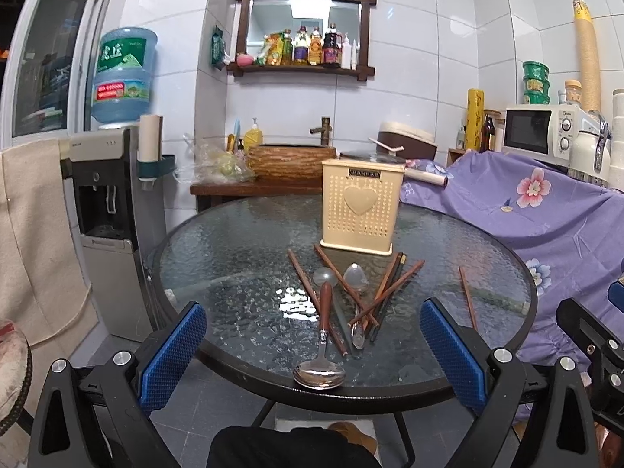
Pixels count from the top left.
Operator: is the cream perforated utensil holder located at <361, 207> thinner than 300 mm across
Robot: Yep.
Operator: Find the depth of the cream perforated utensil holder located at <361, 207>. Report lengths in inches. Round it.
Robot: Approximately 18 in.
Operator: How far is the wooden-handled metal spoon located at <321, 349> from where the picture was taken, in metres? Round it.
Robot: Roughly 0.25 m from the viewpoint.
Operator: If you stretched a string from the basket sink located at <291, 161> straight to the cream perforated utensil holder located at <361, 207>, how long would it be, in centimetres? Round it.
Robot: Best guess: 60 cm.
